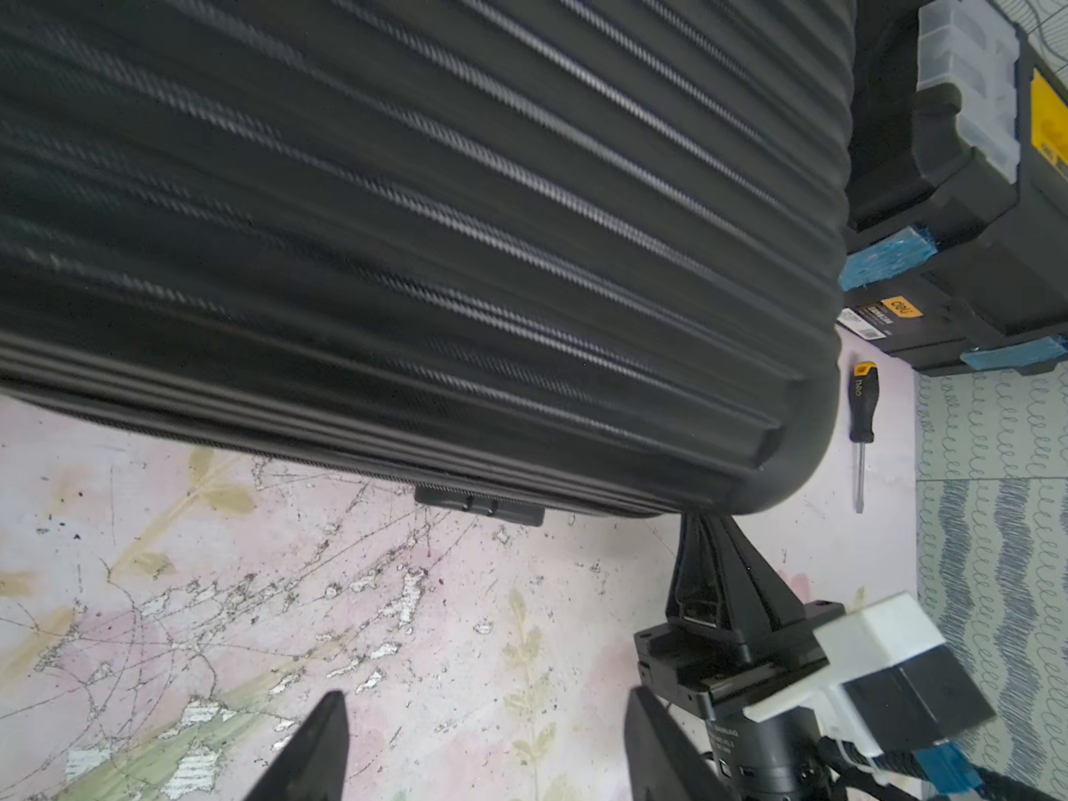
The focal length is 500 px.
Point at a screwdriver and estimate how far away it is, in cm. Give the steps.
Pixel: (866, 373)
Edges: (863, 362), (863, 506)
Apparent size = 506 - 362 = 144 px
Physical size ~ 15.5 cm
Distance from the camera = focal length * physical size / apparent size = 500 * 15.5 / 144 = 53.8 cm
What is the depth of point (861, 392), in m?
0.565
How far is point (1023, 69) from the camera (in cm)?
40.4
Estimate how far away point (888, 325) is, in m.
0.545
